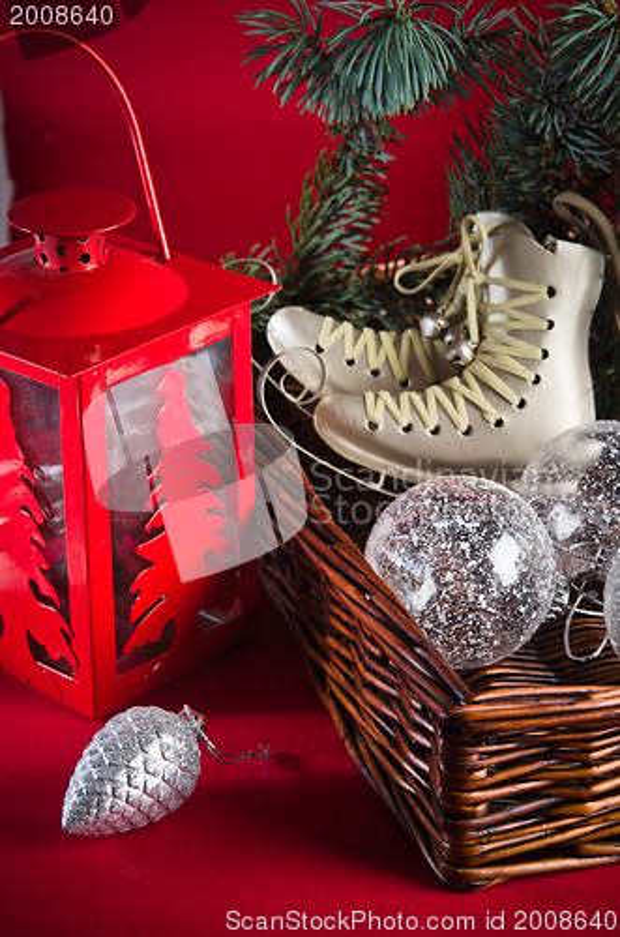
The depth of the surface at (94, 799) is 69.7 cm.
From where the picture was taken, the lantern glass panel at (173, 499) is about 76.7 cm away.
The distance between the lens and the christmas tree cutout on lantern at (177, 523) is 77.1 cm.
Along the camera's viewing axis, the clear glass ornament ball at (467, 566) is 69.8 cm out.
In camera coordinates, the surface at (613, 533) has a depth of 75.3 cm.
